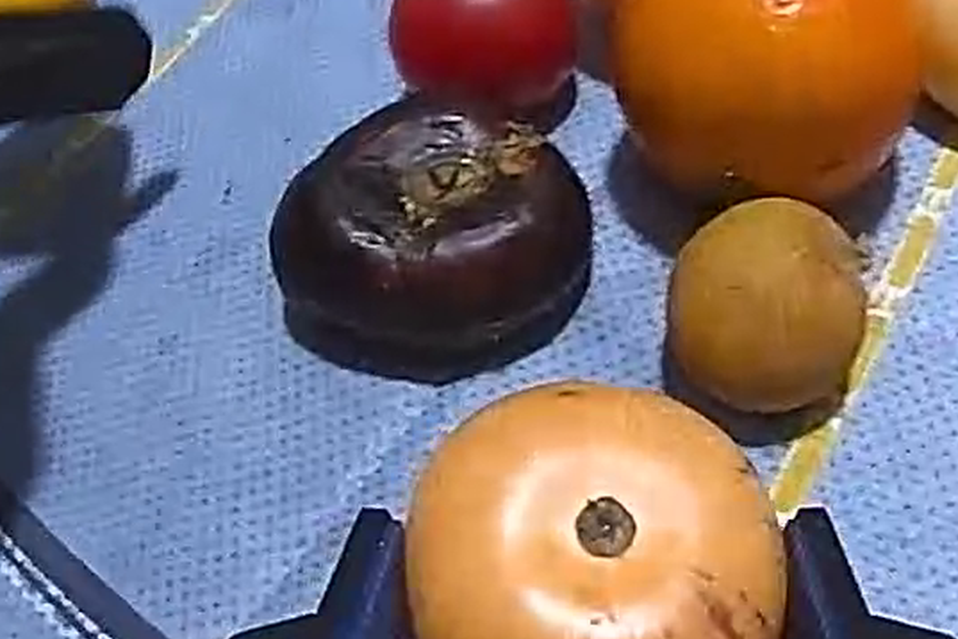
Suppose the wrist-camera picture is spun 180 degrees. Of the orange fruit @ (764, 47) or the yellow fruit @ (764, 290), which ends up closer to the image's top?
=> the yellow fruit
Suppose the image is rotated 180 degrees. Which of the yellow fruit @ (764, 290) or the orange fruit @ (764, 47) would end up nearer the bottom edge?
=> the orange fruit
